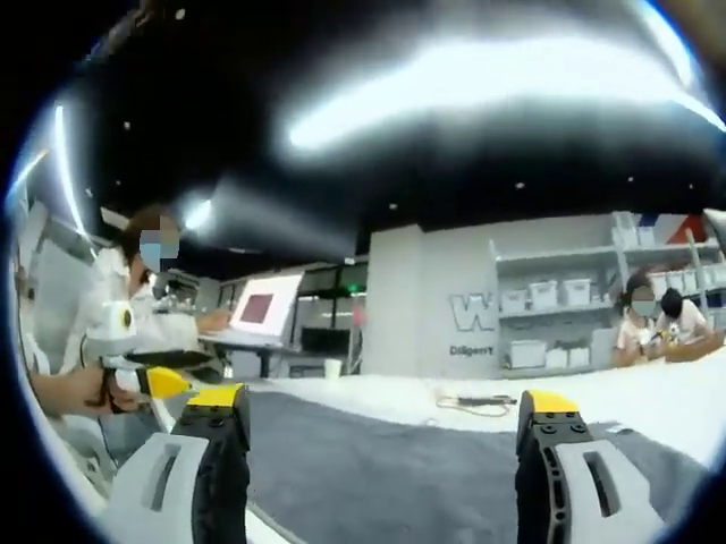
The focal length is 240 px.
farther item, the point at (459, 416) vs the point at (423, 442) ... The point at (459, 416)
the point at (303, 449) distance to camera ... 253mm
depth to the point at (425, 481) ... 208mm
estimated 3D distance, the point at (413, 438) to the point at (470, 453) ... 98mm
